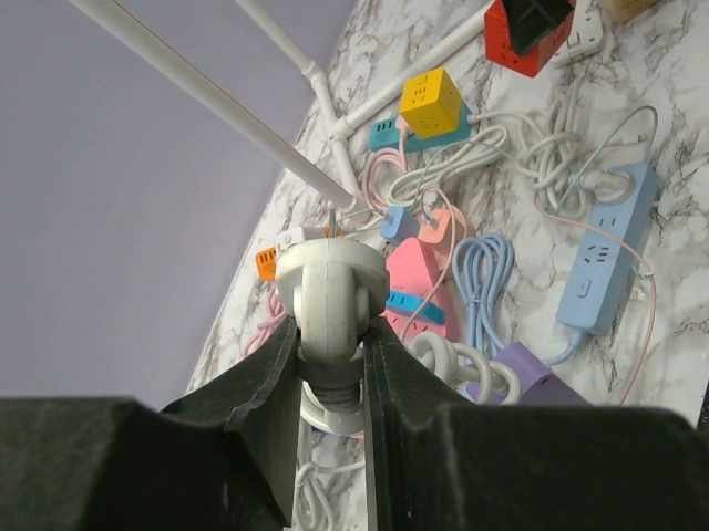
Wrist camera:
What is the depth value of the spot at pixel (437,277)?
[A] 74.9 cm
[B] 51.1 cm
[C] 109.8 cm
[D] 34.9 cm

[B] 51.1 cm

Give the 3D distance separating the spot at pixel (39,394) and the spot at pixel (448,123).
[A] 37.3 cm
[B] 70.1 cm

[B] 70.1 cm

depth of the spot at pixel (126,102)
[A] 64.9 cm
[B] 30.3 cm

[A] 64.9 cm

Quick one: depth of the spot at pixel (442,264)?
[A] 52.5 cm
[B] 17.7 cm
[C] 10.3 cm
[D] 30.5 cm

[A] 52.5 cm

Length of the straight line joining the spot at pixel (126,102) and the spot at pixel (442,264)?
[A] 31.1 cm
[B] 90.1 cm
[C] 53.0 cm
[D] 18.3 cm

[C] 53.0 cm

